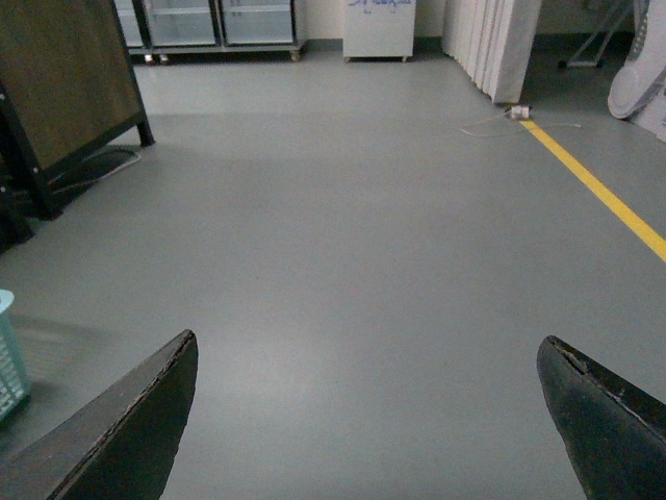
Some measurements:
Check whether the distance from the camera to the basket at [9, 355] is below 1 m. yes
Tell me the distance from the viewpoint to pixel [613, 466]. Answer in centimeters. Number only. 7.7
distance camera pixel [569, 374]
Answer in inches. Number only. 3.4
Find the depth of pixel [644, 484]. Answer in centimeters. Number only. 7.0
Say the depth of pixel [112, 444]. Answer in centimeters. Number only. 6.7
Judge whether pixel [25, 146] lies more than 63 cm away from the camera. yes
